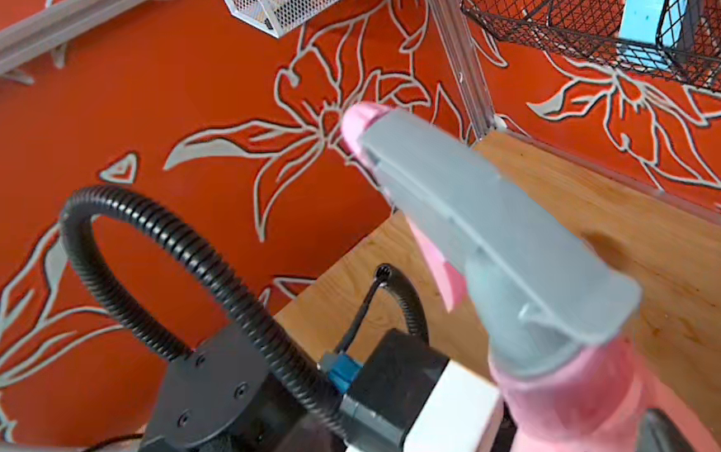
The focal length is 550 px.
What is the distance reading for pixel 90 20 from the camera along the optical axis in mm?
635

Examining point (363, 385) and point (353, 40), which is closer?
point (363, 385)

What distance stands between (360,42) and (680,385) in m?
0.583

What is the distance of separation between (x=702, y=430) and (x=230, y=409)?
0.189m

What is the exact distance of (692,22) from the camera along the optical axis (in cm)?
35.0

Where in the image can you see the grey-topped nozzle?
(481, 244)

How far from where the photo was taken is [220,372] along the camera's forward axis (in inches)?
10.71

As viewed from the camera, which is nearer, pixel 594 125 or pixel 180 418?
pixel 180 418

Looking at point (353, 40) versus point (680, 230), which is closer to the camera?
point (680, 230)

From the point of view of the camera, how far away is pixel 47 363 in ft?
2.562

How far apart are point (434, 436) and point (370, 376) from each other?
0.103ft

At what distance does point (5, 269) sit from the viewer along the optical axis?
719 mm

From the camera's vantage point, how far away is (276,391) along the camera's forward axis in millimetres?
260

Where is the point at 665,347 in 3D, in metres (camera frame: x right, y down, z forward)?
(0.308, 0.116, 0.532)

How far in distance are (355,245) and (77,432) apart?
15.80 inches

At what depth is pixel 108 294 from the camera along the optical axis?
0.259m

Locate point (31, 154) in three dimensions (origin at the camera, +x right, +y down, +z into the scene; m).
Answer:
(-0.339, -0.079, 0.683)

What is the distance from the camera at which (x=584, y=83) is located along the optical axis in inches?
27.08
